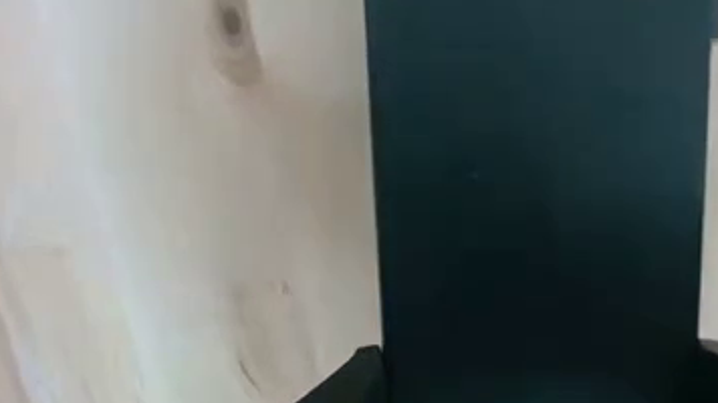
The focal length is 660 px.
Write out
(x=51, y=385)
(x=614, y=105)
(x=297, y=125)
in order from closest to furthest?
(x=614, y=105), (x=297, y=125), (x=51, y=385)

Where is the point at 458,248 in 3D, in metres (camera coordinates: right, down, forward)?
(0.015, 0.007, 0.094)

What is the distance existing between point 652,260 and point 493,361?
0.028m

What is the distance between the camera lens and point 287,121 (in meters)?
0.155

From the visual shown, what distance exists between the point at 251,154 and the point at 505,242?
8.1 centimetres

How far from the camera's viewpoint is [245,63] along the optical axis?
0.153 metres

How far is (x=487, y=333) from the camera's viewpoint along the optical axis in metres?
0.095

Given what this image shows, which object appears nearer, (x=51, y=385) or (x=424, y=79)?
(x=424, y=79)

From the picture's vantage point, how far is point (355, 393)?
8.5 cm

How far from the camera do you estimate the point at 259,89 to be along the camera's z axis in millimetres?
154

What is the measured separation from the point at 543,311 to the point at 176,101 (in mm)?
99

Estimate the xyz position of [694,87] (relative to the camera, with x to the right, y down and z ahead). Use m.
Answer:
(0.046, -0.016, 0.085)

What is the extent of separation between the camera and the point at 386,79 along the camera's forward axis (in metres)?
0.092

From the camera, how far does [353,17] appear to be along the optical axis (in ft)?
0.486

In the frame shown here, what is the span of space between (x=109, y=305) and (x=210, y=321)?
0.024m

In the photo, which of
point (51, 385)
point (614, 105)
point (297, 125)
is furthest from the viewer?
point (51, 385)

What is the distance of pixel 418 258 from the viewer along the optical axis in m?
0.096

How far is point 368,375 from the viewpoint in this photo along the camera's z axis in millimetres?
92

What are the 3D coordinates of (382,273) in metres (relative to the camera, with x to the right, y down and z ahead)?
(0.004, 0.011, 0.098)

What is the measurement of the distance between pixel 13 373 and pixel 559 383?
0.144m

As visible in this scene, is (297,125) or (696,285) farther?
(297,125)

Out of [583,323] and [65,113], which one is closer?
[583,323]

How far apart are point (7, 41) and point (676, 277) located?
14.5cm
